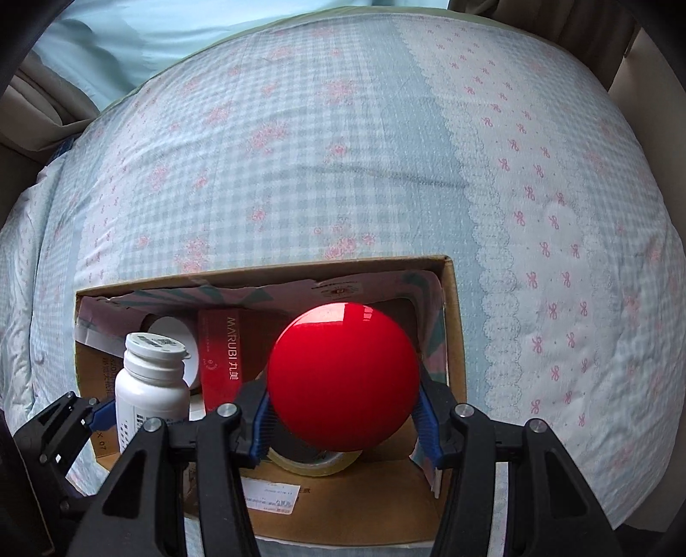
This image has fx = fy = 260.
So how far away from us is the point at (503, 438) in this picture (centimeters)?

Approx. 6.3 centimeters.

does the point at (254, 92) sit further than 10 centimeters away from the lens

Yes.

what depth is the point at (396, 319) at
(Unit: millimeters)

Approx. 206 millimeters.

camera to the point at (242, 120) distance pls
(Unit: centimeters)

Approx. 25.9 centimeters.

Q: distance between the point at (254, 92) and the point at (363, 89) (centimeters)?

Approx. 14.9 centimeters.

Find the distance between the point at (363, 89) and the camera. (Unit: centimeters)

Approx. 24.3 centimeters.

